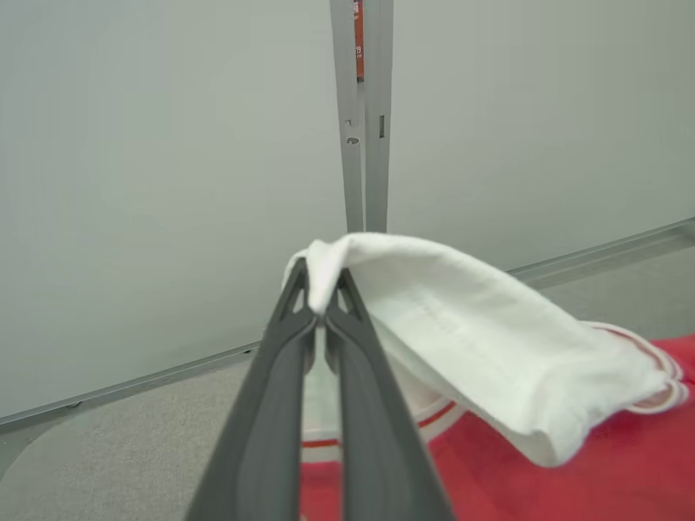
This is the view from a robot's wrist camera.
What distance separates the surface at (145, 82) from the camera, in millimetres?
398 mm.
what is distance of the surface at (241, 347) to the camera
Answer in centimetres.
71.9 cm.
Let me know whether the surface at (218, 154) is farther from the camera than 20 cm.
Yes.
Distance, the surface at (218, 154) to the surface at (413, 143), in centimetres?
29.9 cm.
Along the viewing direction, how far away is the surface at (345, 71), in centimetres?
46.9 cm.
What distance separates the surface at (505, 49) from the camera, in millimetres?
513 mm.
